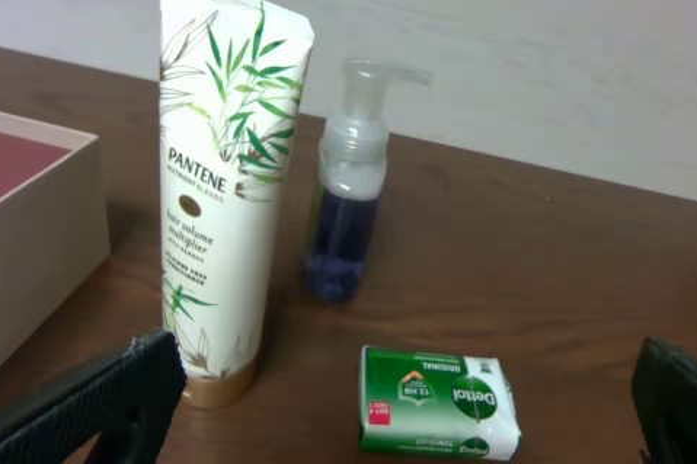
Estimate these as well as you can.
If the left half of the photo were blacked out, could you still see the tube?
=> no
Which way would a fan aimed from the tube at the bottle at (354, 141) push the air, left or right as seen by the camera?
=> right
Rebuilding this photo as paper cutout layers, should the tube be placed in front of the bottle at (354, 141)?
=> yes
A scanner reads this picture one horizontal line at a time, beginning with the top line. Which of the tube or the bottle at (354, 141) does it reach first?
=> the tube
